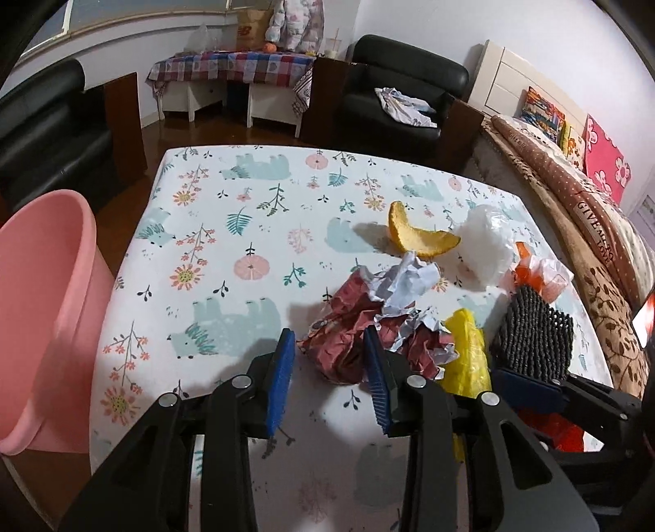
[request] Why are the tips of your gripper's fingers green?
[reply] They're blue, not green.
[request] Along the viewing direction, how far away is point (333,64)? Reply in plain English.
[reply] The camera is separated from point (333,64) by 0.958 metres.
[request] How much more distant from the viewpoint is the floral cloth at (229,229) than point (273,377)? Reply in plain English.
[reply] How much farther the floral cloth at (229,229) is than point (273,377) from the camera: 0.094 metres.
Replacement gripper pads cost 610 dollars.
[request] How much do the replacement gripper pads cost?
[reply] The replacement gripper pads cost 610 dollars.
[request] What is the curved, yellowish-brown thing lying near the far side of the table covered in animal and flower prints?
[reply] It looks like a piece of fruit peel.
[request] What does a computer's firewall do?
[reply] A firewall filters network traffic to block unwanted connections.
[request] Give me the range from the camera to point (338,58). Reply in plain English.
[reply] Point (338,58) is at a depth of 1.010 metres.
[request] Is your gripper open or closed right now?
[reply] My gripper is open, with its jaws spread apart.
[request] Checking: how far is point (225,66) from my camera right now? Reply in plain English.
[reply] The camera sees point (225,66) at a depth of 1.061 metres.
